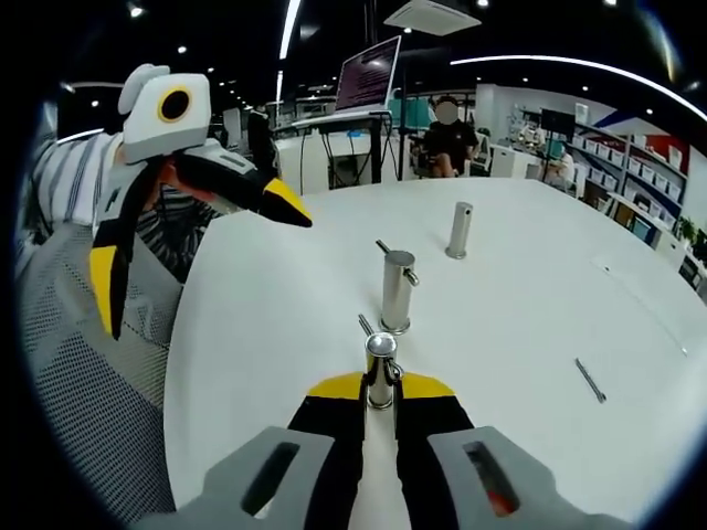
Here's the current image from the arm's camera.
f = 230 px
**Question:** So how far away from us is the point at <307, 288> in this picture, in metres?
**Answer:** Approximately 0.225 metres.

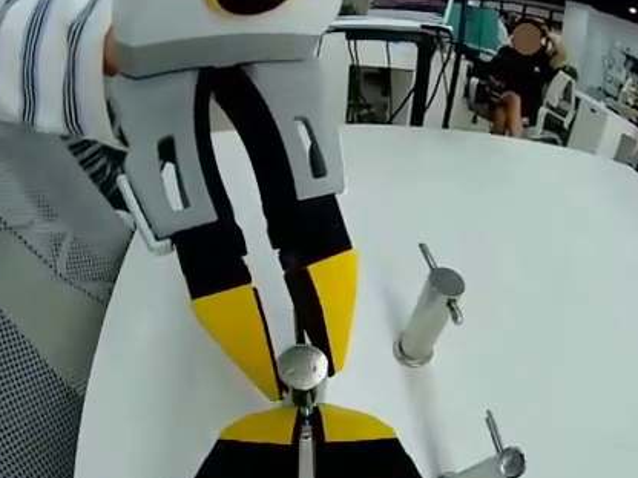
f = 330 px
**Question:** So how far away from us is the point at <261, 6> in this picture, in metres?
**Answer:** Approximately 0.076 metres.

